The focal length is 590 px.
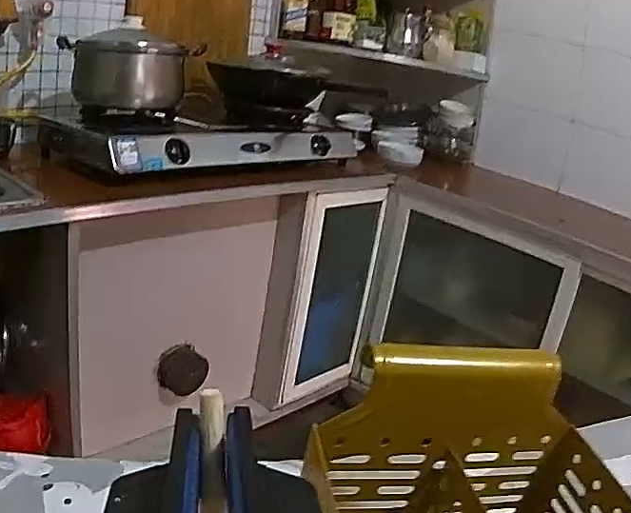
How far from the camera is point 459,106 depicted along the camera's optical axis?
189.3 cm

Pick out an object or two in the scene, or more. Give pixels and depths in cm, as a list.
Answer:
- gold slotted holder [474, 505]: 25.3 cm
- pot [128, 63]: 108.6 cm

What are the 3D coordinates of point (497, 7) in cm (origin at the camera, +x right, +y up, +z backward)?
(64.7, 84.1, -182.3)

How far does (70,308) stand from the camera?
96.5cm

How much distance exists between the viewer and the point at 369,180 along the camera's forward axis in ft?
4.839

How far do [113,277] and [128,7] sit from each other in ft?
2.647

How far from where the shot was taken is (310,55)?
1.892 metres

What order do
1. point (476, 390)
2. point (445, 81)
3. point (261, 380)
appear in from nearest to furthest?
point (476, 390) < point (261, 380) < point (445, 81)

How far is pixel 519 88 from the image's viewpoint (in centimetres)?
183.5

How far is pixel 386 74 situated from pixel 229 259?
3.623 ft

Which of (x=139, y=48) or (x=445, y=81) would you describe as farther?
(x=445, y=81)

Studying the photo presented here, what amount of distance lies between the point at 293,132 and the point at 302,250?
0.275m

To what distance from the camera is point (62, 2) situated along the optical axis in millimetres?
1273

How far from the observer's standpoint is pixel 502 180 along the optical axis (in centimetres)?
180.5

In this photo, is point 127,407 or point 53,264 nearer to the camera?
point 53,264

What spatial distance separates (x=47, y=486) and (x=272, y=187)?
3.089ft

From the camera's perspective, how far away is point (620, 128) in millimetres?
1637

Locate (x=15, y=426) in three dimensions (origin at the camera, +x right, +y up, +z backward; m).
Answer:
(-0.598, -0.347, -1.045)
